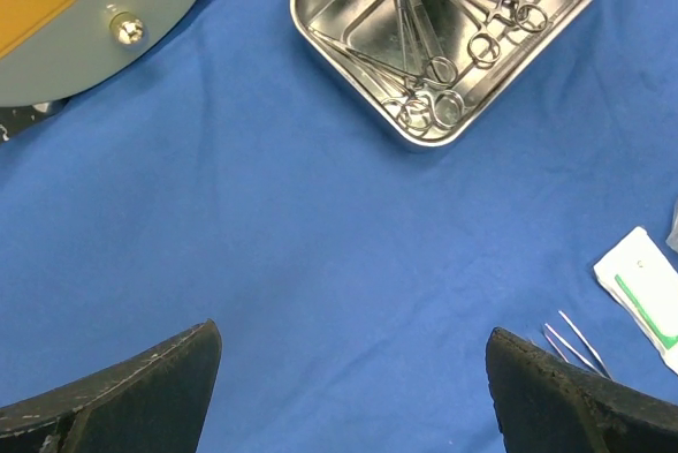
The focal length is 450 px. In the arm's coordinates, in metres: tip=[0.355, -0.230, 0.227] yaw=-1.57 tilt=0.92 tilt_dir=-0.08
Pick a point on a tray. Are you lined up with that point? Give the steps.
Tray: at (424, 60)
Where the gripper would land, going straight down: (326, 315)
Gap right in the image ≈ 0.078 m
Gap up in the image ≈ 0.207 m
Image right, in the arm's axes = (cos(yaw), sin(yaw)) = (cos(-1.57), sin(-1.57)) = (0.001, -1.000)
Image up, in the arm's axes = (-sin(yaw), cos(yaw)) = (1.000, 0.001)
Move = gap right * image right + gap up * image up = 0.078 * (0.001, -1.000) + 0.207 * (1.000, 0.001) = (0.207, -0.078) m
New position = tip + move = (0.355, -0.230) + (0.207, -0.078) = (0.562, -0.308) m
Distance to move = sqrt(0.207^2 + (-0.078)^2) = 0.221 m
Lined up (within 0.02 m)? 0.221 >= 0.02, so no
